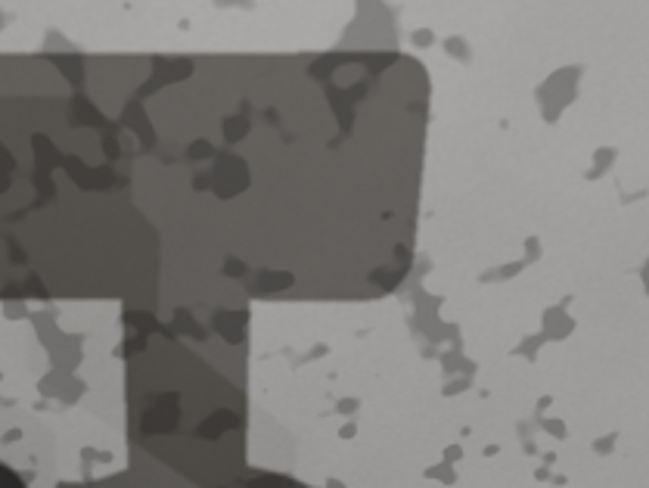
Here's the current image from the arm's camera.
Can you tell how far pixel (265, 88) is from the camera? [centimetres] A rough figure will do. About 10 centimetres.
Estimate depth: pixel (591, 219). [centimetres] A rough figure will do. 11 centimetres or so.
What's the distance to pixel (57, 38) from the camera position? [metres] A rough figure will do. About 0.09 metres.
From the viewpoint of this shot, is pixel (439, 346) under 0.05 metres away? no
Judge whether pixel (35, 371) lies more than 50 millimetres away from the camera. yes
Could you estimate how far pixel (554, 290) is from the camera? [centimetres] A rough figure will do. Its depth is about 11 centimetres.
